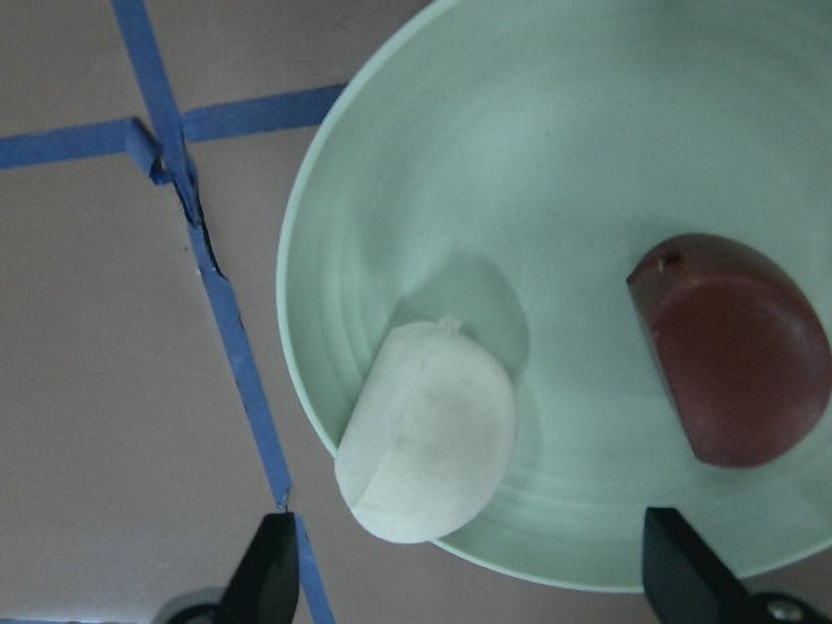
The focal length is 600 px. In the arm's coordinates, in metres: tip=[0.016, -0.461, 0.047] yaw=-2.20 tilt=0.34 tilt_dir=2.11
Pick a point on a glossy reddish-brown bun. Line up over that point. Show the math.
Glossy reddish-brown bun: pixel (733, 352)
Where the gripper would land: (469, 497)
Offset right in the image ≈ 0.064 m
Offset up in the image ≈ 0.048 m
Image right, in the arm's axes = (cos(yaw), sin(yaw)) = (cos(-2.20), sin(-2.20)) = (-0.589, -0.808)
Image up, in the arm's axes = (-sin(yaw), cos(yaw)) = (0.808, -0.589)
Move = offset right × image right + offset up × image up = 0.064 × (-0.589, -0.808) + 0.048 × (0.808, -0.589) = (0.001, -0.080) m
Target = tip + move = (0.016, -0.461) + (0.001, -0.080) = (0.017, -0.541) m
Length of the move = √(0.001² + (-0.080)²) = 0.080 m
Lined up already (within 0.02 m)? 0.080 ≥ 0.02, so no
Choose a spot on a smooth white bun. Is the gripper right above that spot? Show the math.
Smooth white bun: pixel (429, 437)
Where the gripper would land: (469, 497)
Offset right in the image ≈ -0.011 m
Offset up in the image ≈ 0.020 m
Image right, in the arm's axes = (cos(yaw), sin(yaw)) = (cos(-2.20), sin(-2.20)) = (-0.589, -0.808)
Image up, in the arm's axes = (-sin(yaw), cos(yaw)) = (0.808, -0.589)
Move = offset right × image right + offset up × image up = -0.011 × (-0.589, -0.808) + 0.020 × (0.808, -0.589) = (0.023, -0.003) m
Target = tip + move = (0.016, -0.461) + (0.023, -0.003) = (0.039, -0.464) m
Length of the move = √(0.023² + (-0.003)²) = 0.023 m
Lined up (within 0.02 m)? 0.023 ≥ 0.02, so no
